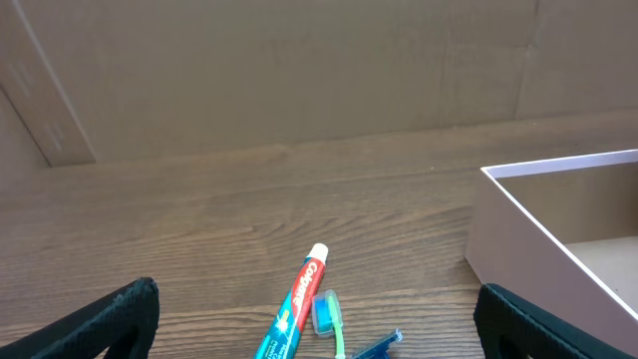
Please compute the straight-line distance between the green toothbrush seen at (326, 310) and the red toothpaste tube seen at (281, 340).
4.4 cm
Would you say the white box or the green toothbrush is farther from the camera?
the white box
